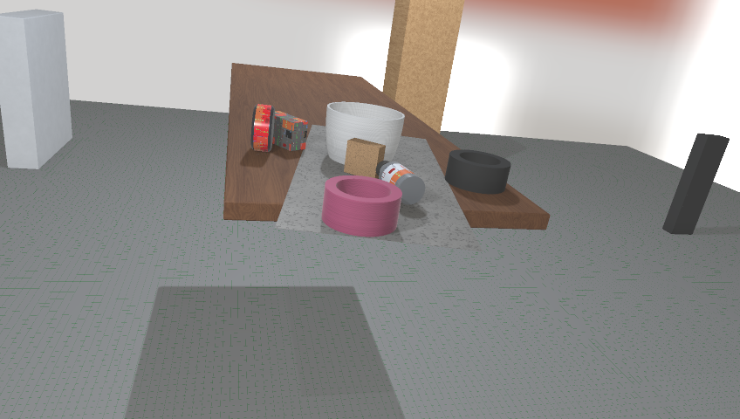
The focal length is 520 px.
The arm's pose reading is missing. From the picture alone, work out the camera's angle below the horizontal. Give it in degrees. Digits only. 21
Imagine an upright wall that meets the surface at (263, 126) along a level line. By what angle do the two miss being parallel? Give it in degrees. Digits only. 19
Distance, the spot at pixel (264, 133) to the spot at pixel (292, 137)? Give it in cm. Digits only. 7.5
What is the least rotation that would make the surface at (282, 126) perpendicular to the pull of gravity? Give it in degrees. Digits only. 90
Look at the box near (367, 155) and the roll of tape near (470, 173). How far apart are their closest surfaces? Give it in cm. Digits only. 12.4
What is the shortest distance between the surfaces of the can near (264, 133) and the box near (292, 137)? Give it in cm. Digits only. 0.8
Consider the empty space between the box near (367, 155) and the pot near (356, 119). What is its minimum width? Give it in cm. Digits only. 0.6
